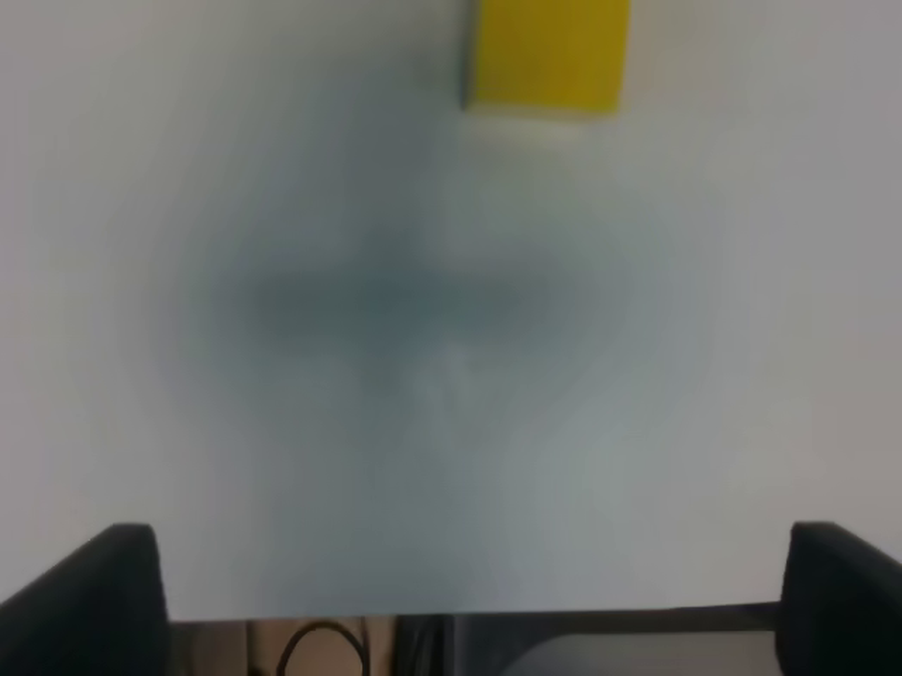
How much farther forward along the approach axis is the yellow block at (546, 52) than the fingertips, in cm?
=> 14.2
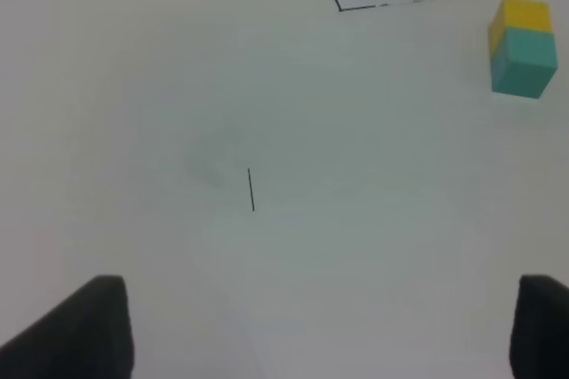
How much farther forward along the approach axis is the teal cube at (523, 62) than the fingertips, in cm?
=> 35.1
